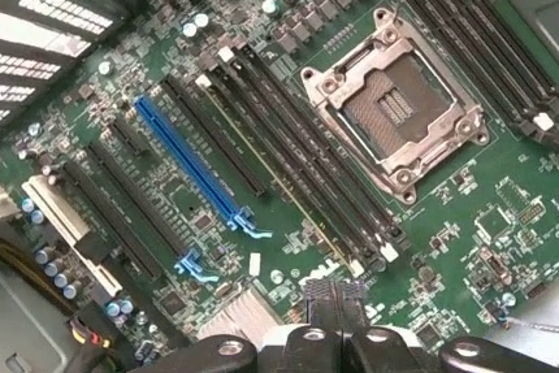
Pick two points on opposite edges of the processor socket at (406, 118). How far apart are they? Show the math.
Actual size ≈ 8.4 cm
Opposite edges: (351, 51), (440, 161)
Size in pixels = √((440 − 351)² + (161 − 51)²) = 141 px
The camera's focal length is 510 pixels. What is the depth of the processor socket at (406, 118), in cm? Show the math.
Depth = focal length × actual size / size in pixels = 510 × 8.4 / 141 = 30.4 cm
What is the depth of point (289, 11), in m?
0.31
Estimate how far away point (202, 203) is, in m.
0.32
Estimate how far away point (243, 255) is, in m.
0.32
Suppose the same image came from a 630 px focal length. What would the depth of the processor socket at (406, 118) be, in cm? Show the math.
Depth = focal length × actual size / size in pixels = 630 × 8.4 / 141 = 37.5 cm
